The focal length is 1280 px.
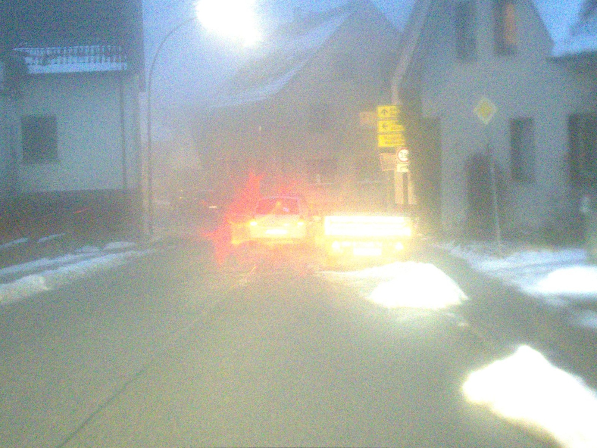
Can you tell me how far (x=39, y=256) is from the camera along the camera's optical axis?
82.1ft

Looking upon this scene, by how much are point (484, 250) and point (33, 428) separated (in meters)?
19.2

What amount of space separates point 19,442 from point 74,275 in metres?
13.5

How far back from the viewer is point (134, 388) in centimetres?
983

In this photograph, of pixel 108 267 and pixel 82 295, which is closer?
pixel 82 295

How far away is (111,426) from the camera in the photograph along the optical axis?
840 centimetres

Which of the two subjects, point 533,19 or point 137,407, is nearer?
point 137,407

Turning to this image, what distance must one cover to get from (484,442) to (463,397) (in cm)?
156

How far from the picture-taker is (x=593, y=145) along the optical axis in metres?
28.0

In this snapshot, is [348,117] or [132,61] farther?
[348,117]

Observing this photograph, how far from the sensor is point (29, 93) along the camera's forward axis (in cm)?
3456

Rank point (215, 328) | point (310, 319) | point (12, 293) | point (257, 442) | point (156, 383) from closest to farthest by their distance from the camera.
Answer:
point (257, 442)
point (156, 383)
point (215, 328)
point (310, 319)
point (12, 293)

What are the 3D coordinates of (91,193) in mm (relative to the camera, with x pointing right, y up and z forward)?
(-5675, 814, 34928)

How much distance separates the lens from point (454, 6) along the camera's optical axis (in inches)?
1304

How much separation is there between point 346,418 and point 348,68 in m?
39.9

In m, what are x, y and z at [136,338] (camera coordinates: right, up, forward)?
(-1.68, -1.19, 13.30)

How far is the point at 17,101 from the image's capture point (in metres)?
32.2

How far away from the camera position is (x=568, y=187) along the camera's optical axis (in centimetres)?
2862

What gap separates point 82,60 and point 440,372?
82.9 feet

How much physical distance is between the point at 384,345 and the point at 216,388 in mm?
3205

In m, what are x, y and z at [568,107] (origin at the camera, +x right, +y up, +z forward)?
(5.97, 2.57, 28.38)

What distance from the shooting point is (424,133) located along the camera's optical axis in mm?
47776

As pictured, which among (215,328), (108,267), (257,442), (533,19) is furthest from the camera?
(533,19)
